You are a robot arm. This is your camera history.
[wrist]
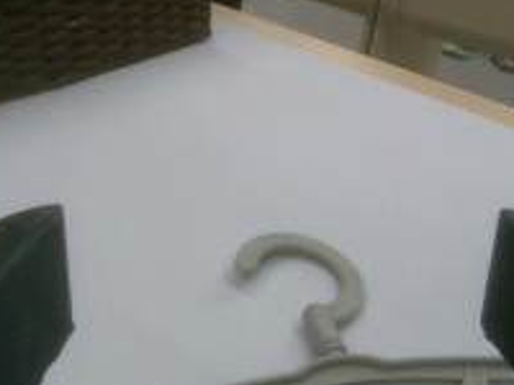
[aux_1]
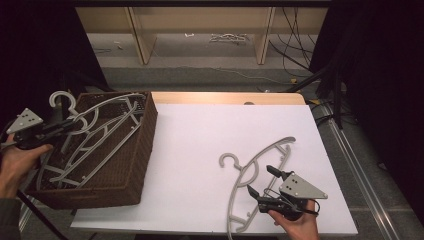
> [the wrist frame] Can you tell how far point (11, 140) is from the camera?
I'd estimate 367 mm.
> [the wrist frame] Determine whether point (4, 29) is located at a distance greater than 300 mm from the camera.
yes
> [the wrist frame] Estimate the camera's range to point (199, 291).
It's roughly 269 mm from the lens.
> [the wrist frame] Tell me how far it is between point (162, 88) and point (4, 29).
~127 mm
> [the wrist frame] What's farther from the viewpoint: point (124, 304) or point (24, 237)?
That's point (124, 304).
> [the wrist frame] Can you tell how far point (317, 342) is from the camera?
Its depth is about 243 mm.
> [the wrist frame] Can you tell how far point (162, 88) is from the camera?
Approximately 456 mm.
